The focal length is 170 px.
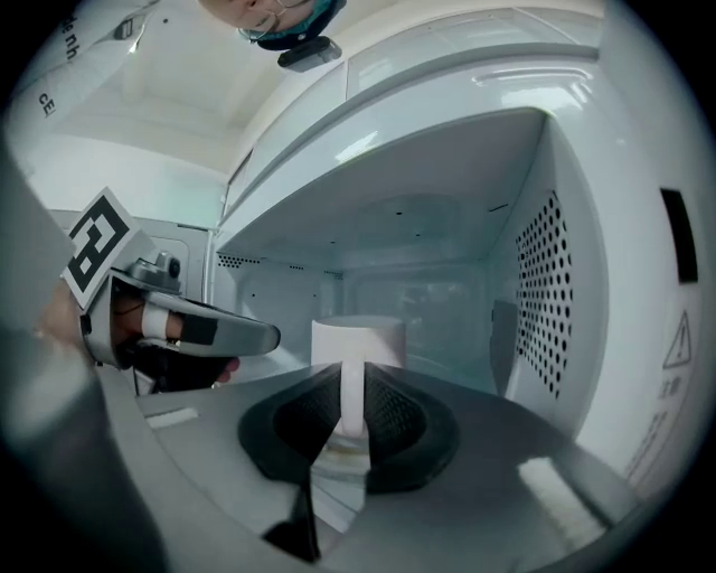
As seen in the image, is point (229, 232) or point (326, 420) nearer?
point (326, 420)

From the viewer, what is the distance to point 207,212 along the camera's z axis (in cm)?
164.7

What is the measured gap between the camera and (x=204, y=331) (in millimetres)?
83

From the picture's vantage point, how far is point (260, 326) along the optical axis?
0.119 metres

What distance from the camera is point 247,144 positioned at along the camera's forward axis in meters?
1.397

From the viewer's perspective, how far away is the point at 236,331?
10.1cm

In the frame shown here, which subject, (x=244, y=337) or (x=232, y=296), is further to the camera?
(x=232, y=296)

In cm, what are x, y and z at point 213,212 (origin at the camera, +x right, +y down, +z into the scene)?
(-188.3, -94.2, 169.9)

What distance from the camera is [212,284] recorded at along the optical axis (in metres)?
0.184

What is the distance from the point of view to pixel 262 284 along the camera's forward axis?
0.249 m

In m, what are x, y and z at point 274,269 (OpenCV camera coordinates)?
(-0.140, -0.026, 0.266)

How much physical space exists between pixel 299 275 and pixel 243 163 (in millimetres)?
2232

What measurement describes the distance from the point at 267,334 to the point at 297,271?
19.4 centimetres

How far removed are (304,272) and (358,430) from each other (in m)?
0.274

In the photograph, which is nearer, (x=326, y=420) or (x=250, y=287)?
(x=326, y=420)

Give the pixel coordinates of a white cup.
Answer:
[356, 339]

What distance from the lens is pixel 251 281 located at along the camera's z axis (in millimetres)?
232
